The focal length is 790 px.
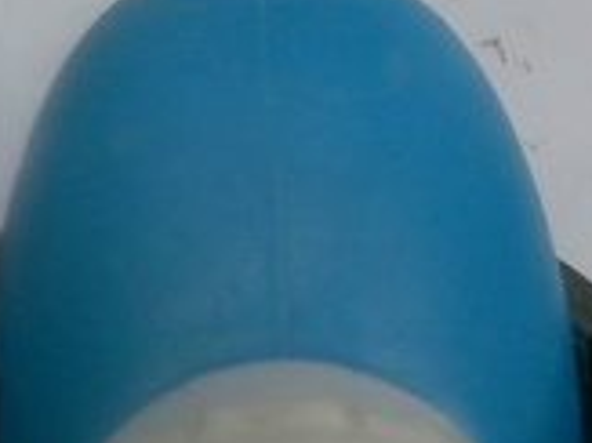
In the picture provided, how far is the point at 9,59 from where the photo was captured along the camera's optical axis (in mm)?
395

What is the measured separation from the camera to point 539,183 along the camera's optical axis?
0.433 meters

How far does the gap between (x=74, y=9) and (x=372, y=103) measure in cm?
35.3

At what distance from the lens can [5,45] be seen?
0.394 metres

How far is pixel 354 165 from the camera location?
7.8 centimetres

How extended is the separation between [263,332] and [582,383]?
1.49 inches

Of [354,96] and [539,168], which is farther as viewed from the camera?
[539,168]

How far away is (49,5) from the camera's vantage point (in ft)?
1.300

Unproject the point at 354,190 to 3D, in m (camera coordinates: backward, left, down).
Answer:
(-0.077, -0.005, -0.003)

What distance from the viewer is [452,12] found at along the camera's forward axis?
0.423 meters

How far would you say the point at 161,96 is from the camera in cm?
8.0

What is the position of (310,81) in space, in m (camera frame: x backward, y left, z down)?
(-0.082, -0.001, -0.014)

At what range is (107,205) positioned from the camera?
76 mm

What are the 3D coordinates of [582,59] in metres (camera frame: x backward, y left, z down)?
(-0.432, -0.143, -0.082)

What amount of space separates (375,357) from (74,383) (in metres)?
0.027

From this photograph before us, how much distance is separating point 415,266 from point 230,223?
0.058 ft

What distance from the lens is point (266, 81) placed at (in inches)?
3.18

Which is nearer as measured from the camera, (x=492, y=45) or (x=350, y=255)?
(x=350, y=255)

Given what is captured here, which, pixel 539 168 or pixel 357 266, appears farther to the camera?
pixel 539 168
